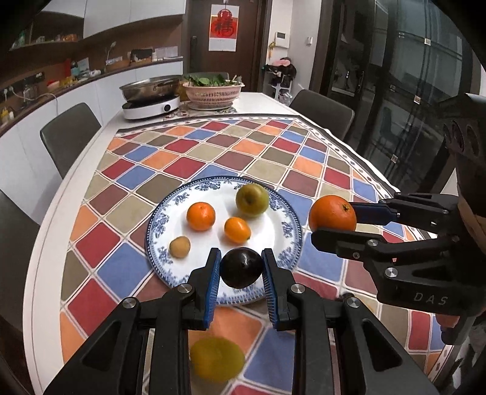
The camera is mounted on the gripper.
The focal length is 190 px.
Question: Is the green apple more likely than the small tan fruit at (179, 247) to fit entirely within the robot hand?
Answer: No.

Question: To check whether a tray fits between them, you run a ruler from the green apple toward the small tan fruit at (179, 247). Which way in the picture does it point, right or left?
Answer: Left.

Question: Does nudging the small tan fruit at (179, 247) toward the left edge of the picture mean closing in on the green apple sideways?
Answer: No.

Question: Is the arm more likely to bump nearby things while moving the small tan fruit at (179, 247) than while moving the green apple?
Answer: No.

